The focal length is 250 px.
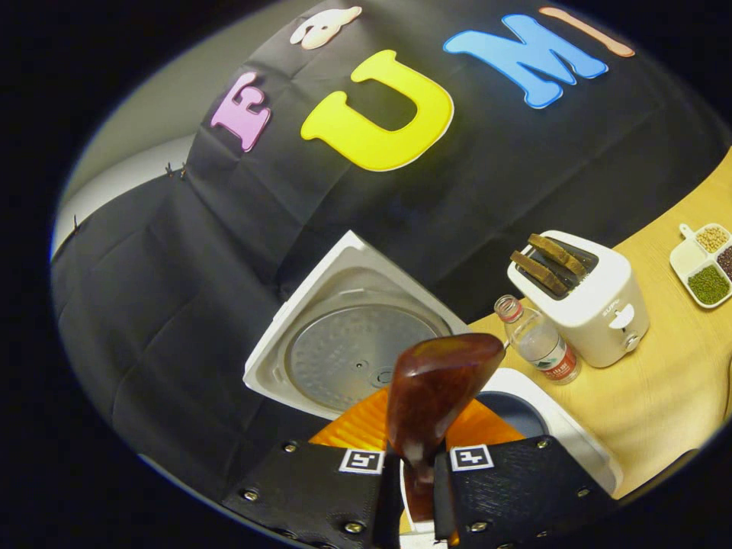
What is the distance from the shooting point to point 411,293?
204 millimetres

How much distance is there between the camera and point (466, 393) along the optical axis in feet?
0.19

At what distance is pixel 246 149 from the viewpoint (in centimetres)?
57.7

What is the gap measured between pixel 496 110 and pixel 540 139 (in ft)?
0.37

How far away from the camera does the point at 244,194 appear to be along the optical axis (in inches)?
25.44

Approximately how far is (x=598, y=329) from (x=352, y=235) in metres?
0.28

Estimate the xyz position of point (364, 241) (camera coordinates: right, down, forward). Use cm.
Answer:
(-0.2, -2.9, 19.1)

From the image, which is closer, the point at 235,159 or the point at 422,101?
the point at 422,101

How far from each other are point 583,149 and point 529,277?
1.181 ft

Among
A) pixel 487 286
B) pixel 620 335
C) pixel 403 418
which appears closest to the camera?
pixel 403 418

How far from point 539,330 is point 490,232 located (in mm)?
314

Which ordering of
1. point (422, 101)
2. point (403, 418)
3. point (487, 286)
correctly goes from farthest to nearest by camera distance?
1. point (487, 286)
2. point (422, 101)
3. point (403, 418)

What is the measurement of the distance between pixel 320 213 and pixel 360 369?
468mm

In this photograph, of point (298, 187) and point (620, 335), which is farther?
point (298, 187)

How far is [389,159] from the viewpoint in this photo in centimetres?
46.1

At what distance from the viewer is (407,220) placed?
1.726 ft

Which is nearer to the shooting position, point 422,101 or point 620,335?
point 620,335

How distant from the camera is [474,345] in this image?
59 mm

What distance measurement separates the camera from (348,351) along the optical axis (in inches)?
8.69

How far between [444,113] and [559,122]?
242mm

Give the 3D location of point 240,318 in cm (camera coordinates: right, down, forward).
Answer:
(-40.5, 15.1, 69.9)

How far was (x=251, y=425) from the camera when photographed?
0.65 m

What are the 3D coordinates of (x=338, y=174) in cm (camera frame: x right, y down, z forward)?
(-7.3, -25.9, 52.4)
